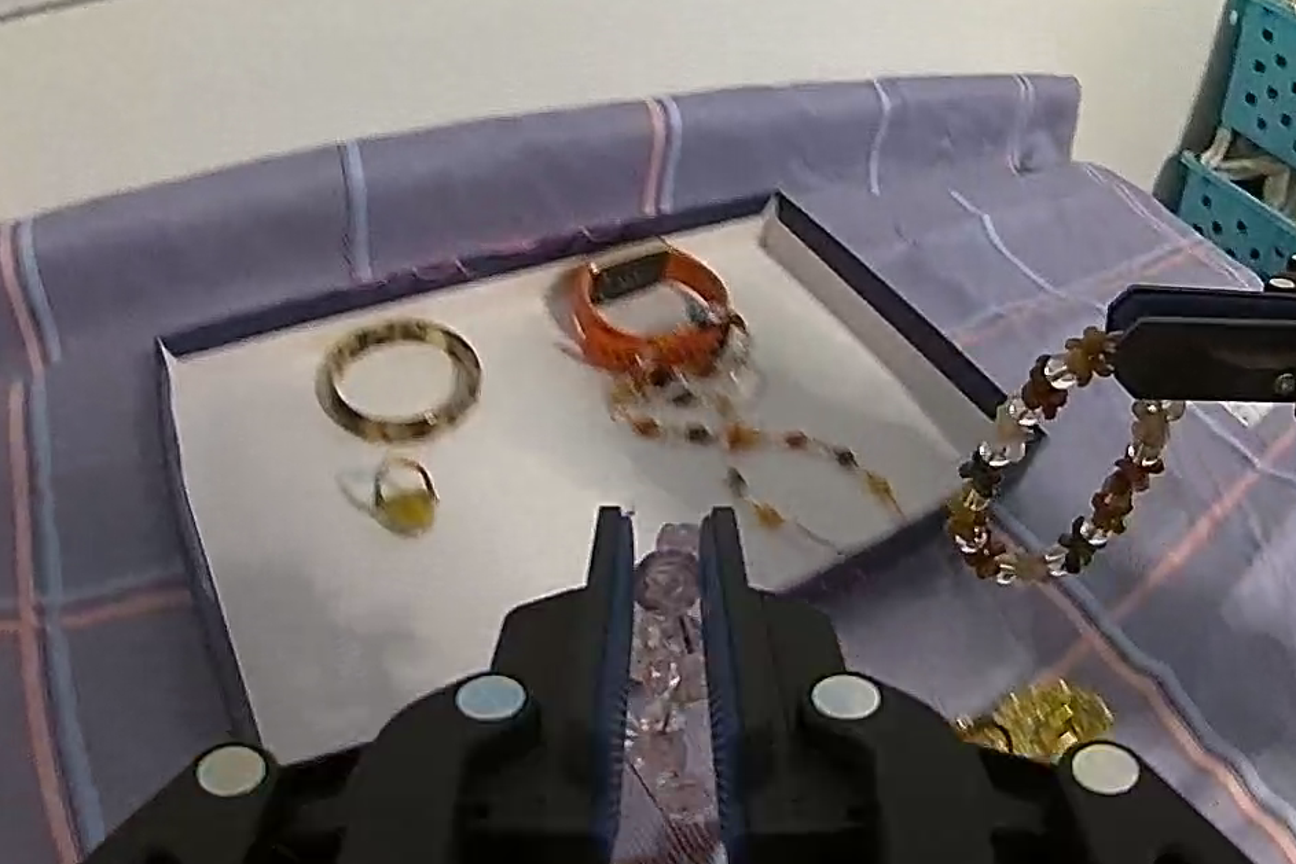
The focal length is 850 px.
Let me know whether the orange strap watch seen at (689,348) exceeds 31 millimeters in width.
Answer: Yes.
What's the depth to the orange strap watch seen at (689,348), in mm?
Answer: Approximately 344 millimeters.
